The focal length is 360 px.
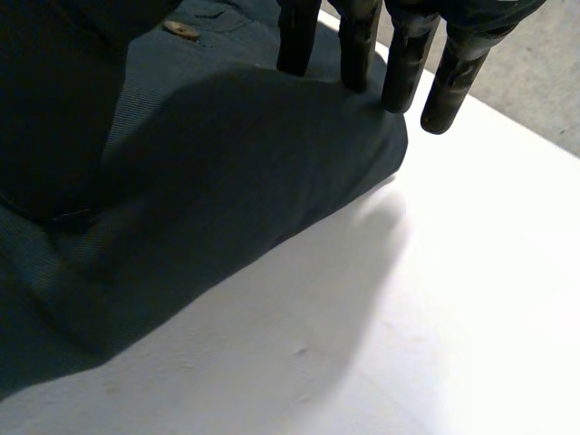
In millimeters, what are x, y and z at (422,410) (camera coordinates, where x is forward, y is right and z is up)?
(121, 47, -67)

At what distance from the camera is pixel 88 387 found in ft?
0.31

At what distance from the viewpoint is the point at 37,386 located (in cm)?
9.1

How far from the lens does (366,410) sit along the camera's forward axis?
0.376 feet

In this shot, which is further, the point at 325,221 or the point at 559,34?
the point at 559,34

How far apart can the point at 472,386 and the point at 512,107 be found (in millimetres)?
519

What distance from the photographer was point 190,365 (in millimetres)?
106

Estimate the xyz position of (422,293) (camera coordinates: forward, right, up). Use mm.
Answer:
(165, 63, -36)

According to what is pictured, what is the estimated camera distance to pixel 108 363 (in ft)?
0.33

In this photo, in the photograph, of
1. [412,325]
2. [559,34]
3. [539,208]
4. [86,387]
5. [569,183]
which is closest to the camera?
[86,387]

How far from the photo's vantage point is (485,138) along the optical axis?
38.9cm

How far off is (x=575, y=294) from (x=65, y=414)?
0.26 metres

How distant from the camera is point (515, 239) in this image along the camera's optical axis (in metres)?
0.23

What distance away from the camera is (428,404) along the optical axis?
12.4cm

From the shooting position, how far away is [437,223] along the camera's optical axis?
215 mm

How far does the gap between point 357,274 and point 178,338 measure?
81mm

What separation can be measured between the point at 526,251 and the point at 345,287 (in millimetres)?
153

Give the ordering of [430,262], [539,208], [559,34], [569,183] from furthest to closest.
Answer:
[559,34] > [569,183] > [539,208] > [430,262]

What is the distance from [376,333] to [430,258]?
0.219ft

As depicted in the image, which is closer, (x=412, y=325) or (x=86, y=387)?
(x=86, y=387)

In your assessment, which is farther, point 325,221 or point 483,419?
point 325,221

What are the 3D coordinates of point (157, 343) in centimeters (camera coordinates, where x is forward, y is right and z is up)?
(10.8, -3.9, -3.9)

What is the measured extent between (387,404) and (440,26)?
574mm
